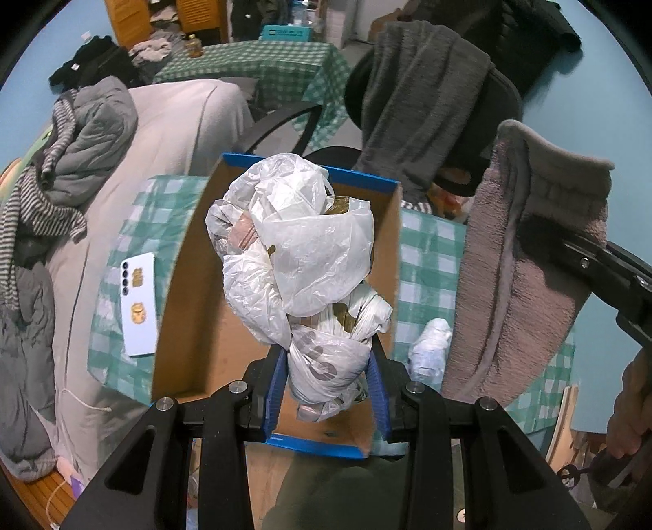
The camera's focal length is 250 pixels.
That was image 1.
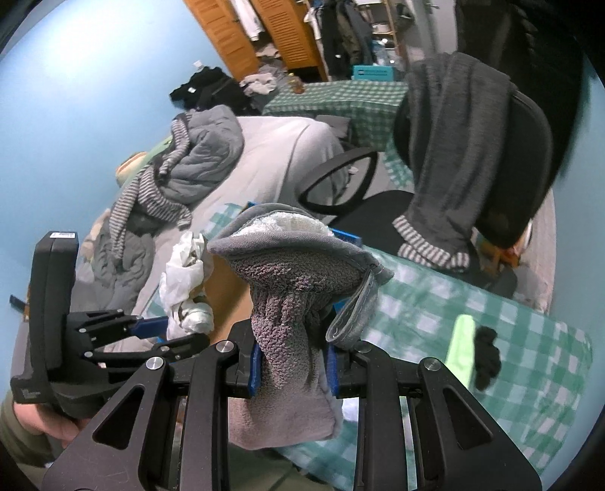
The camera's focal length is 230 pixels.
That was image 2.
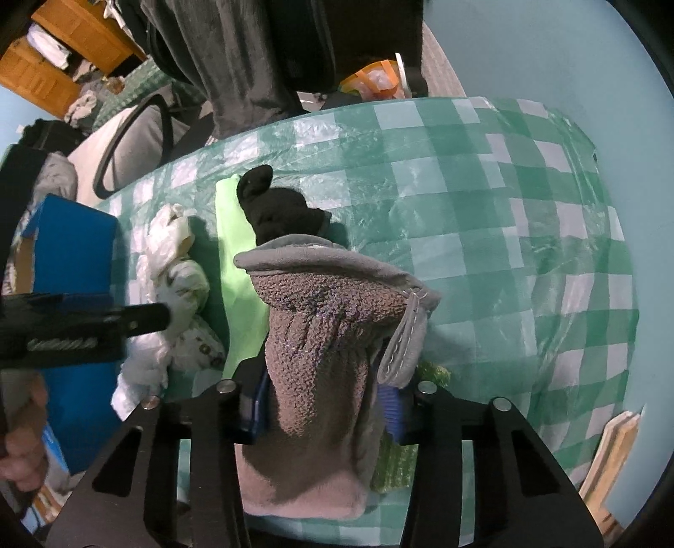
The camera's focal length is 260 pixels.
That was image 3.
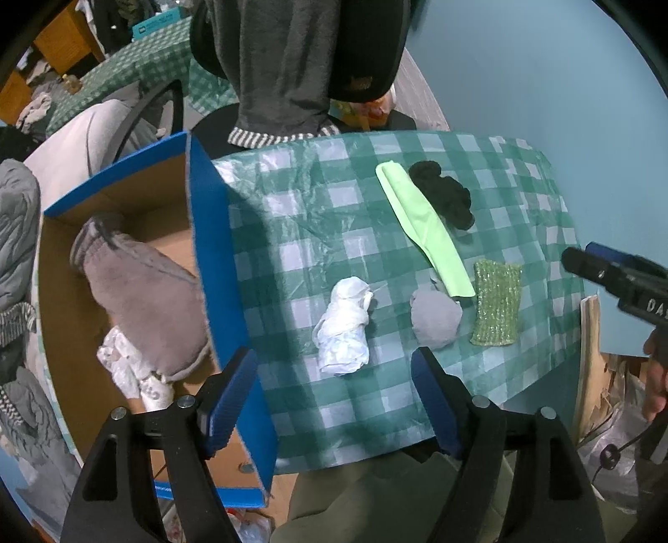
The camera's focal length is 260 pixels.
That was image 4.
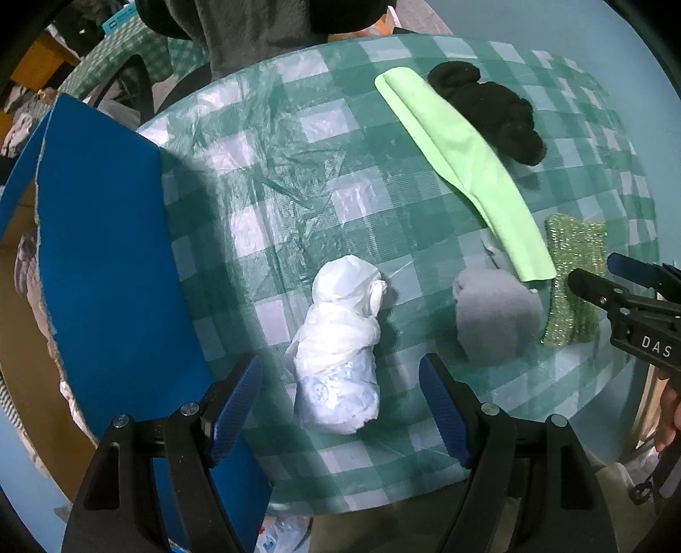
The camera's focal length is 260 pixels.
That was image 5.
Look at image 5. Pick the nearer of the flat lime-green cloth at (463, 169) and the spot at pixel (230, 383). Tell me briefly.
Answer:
Closer: the spot at pixel (230, 383)
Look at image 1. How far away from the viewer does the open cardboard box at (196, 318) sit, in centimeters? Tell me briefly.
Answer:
28.9 centimetres from the camera.
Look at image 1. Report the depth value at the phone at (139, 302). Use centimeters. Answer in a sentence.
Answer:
That's 30.9 centimetres.
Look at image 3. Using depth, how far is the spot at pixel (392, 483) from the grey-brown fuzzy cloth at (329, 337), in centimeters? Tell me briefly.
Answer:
Straight line: 14.3 centimetres.
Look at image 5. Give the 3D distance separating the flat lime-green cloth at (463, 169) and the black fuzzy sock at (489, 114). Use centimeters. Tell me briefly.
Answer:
Roughly 4.7 centimetres.
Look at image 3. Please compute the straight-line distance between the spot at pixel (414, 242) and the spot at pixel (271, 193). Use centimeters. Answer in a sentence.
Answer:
My estimate is 9.8 centimetres.
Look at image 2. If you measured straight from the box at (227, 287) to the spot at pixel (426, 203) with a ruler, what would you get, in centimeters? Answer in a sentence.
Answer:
It's about 56.9 centimetres.
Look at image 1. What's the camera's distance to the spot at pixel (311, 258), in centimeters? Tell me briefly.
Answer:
Close to 9.2 centimetres.
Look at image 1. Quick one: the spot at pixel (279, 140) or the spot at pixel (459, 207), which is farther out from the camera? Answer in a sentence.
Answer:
The spot at pixel (279, 140) lies farther out.
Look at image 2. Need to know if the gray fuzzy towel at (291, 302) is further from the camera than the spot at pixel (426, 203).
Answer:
no
